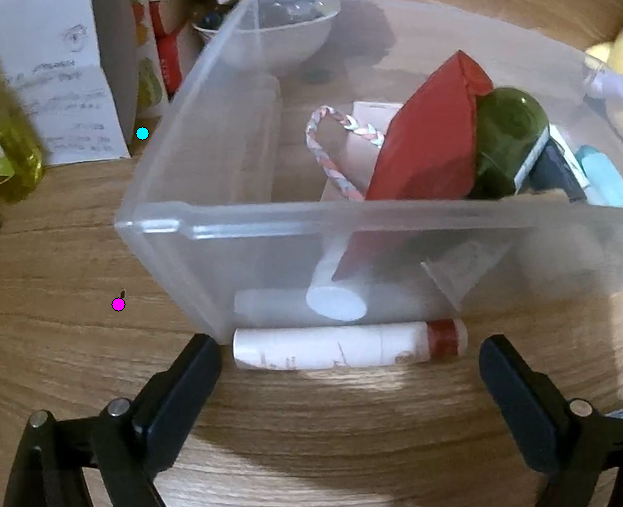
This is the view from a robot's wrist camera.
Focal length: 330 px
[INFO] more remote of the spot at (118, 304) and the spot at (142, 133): spot at (142, 133)
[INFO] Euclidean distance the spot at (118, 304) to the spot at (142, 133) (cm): 12.6
